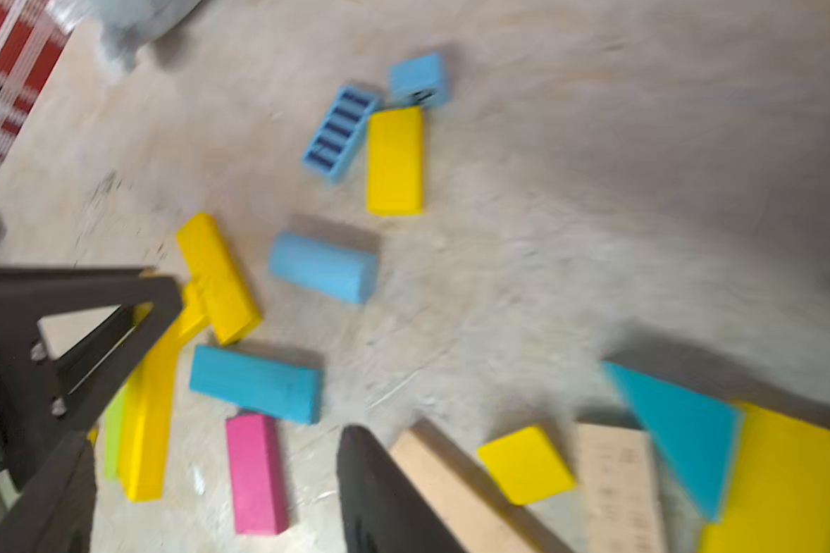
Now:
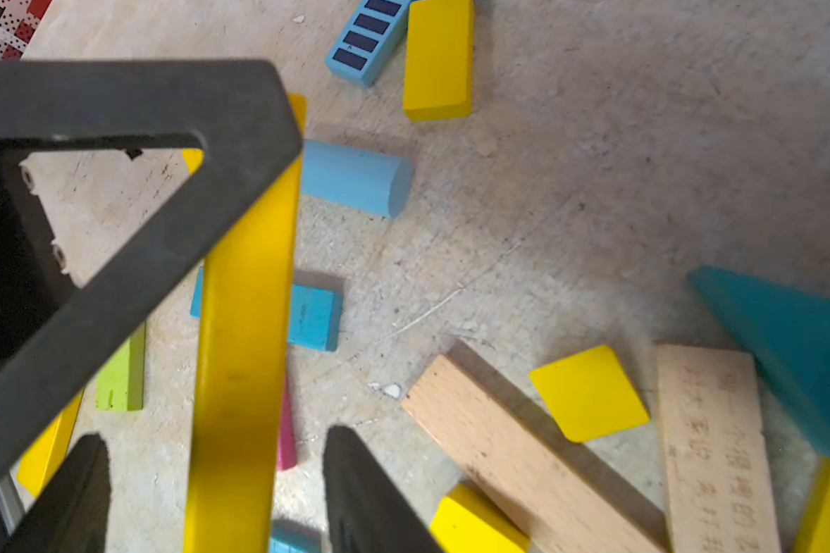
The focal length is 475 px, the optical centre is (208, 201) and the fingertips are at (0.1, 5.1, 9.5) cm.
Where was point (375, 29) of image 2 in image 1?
[342, 134]
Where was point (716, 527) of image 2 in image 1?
out of view
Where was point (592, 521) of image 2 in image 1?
out of view
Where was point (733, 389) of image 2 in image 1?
[634, 462]
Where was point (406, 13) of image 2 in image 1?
[366, 123]
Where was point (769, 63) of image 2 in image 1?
[654, 184]
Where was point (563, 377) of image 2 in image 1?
[505, 450]
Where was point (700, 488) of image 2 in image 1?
[611, 546]
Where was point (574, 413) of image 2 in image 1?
[516, 480]
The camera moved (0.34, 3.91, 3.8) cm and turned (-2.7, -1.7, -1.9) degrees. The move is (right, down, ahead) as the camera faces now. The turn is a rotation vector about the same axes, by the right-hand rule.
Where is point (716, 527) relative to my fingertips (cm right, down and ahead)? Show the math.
Same point in image 1: out of view, so can't triangulate
Depth ≈ 15.3 cm
Right of the camera ≈ 16.4 cm
Down from the camera ≈ 9.9 cm
Offset = (right, down, depth) - fingertips = (16.4, 9.9, 15.3) - (0.1, 5.1, 9.5) = (16.3, 4.8, 5.8) cm
Between the fingers? no
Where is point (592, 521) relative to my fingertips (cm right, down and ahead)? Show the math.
Same point in image 1: out of view, so can't triangulate
Depth ≈ 16.9 cm
Right of the camera ≈ 13.7 cm
Down from the camera ≈ 10.7 cm
Offset = (right, down, depth) - fingertips = (13.7, 10.7, 16.9) - (0.1, 5.1, 9.5) = (13.6, 5.6, 7.4) cm
Between the fingers? no
